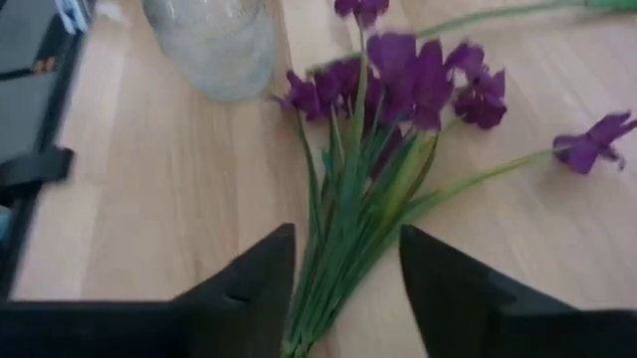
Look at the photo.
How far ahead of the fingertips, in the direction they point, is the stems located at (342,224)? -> 47 mm
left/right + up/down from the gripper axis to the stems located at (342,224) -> right by 1 mm, then down by 21 mm
